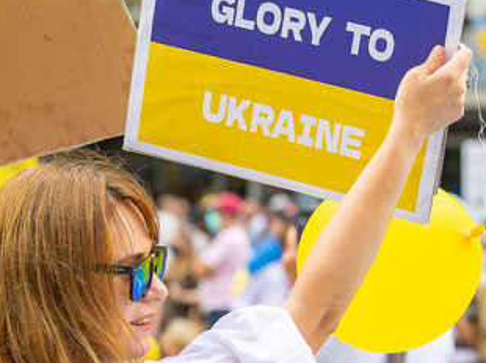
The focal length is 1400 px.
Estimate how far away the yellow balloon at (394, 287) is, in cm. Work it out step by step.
Opposite edges: (297, 264), (482, 264)
Physical size ≈ 33.1 cm
Size in the image = 482 − 297 = 185 px
Depth = focal length × physical size / size in the image = 1400 × 33.1 / 185 = 250.5 cm
